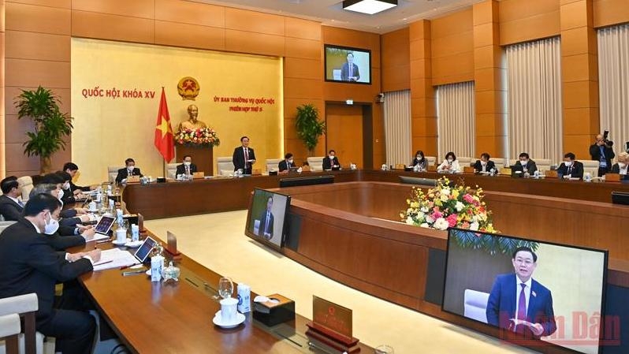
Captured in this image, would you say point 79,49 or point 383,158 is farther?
point 383,158

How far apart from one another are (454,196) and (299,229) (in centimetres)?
160

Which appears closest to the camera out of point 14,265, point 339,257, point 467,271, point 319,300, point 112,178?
point 319,300

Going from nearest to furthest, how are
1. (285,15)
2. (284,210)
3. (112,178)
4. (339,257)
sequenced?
(339,257)
(284,210)
(112,178)
(285,15)

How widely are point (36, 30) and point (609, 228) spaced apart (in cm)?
943

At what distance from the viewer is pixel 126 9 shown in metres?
9.23

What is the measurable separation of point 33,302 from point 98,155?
7.95 meters

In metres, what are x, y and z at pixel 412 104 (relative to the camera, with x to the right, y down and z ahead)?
(2.62, -1.93, 12.25)

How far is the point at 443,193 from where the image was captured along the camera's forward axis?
4.13m

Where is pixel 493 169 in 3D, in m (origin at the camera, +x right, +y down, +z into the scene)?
(2.99, -0.13, 7.66)

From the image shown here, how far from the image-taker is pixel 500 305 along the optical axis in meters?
2.67

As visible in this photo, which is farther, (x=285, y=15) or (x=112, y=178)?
(x=285, y=15)

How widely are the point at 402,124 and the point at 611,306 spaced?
11.0 metres

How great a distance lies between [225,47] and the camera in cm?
1046

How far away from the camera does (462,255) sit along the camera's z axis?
2.89m

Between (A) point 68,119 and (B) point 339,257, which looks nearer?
(B) point 339,257

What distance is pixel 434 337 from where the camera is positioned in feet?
9.63

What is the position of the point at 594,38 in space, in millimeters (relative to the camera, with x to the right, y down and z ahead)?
(5302, -2625, 8688)

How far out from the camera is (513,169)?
7020 millimetres

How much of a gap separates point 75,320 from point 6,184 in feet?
8.85

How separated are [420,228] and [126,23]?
26.6 feet

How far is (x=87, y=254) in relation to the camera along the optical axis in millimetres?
2777

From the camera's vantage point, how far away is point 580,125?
342 inches
